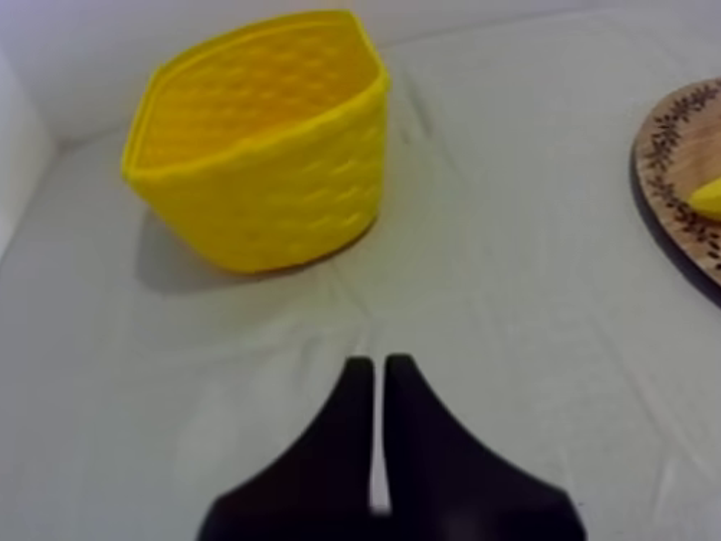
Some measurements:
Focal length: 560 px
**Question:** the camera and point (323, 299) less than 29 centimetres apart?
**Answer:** no

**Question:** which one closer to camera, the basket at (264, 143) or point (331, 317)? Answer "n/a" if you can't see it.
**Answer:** Pretty sure it's the basket at (264, 143).

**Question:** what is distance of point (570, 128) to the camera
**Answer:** Its depth is about 45.7 centimetres.

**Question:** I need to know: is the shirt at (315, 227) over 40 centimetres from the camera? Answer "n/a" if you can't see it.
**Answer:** n/a

